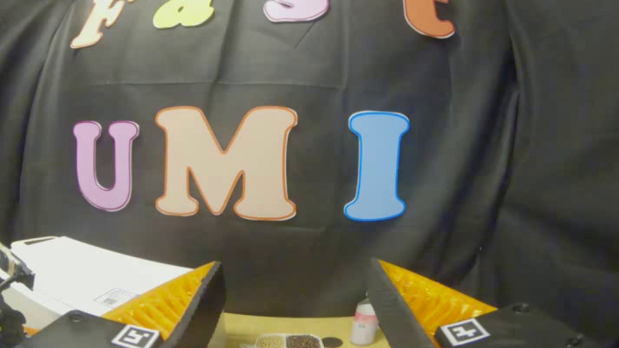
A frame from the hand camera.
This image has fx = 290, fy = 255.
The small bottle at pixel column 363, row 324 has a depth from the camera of 55 centimeters.
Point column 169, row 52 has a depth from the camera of 67 centimeters.
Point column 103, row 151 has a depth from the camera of 67 centimeters.
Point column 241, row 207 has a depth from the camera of 67 centimeters.
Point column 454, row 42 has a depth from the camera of 66 centimeters.
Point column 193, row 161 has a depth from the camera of 67 centimeters.
